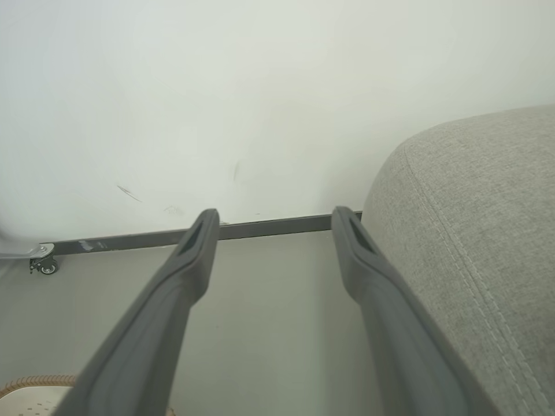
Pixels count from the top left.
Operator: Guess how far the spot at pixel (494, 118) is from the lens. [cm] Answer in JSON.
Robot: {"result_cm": 26.9}
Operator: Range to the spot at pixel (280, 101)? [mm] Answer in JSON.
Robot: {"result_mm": 472}
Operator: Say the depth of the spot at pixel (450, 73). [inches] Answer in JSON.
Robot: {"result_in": 17.2}
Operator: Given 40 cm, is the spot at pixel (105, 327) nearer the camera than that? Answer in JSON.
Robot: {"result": false}
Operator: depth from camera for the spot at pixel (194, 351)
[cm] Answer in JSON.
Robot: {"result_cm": 48.2}
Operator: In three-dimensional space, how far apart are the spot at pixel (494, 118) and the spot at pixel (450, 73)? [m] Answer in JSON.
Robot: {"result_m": 0.214}
